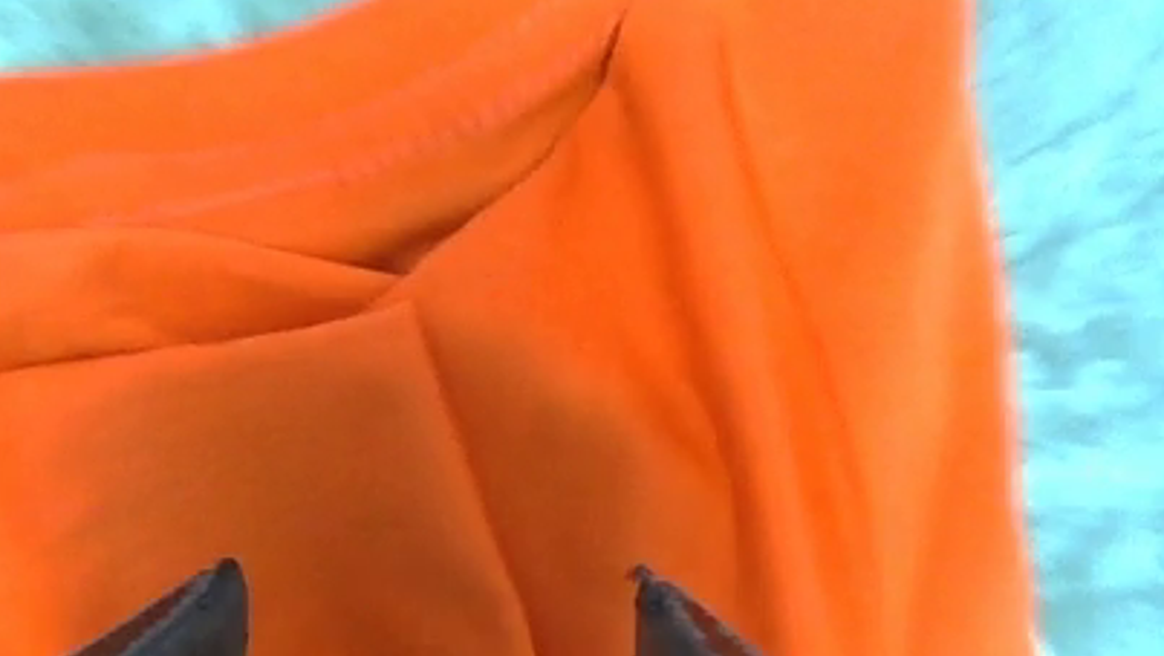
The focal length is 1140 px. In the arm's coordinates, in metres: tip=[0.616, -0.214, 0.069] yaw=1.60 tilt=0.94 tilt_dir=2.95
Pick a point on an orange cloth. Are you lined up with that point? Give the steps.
Orange cloth: pixel (553, 270)
Spot straight below the gripper: (387, 582)
Gap right in the image ≈ 0.028 m
Gap up in the image ≈ 0.051 m
Image right, in the arm's axes = (cos(yaw), sin(yaw)) = (cos(1.60), sin(1.60)) = (-0.029, 1.000)
Image up, in the arm's axes = (-sin(yaw), cos(yaw)) = (-1.000, -0.029)
Move = gap right × image right + gap up × image up = 0.028 × (-0.029, 1.000) + 0.051 × (-1.000, -0.029) = (-0.052, 0.027) m
Target = tip + move = (0.616, -0.214) + (-0.052, 0.027) = (0.564, -0.187) m
Length of the move = √((-0.052)² + 0.027²) = 0.059 m
Lined up (within 0.02 m)? 0.059 ≥ 0.02, so no
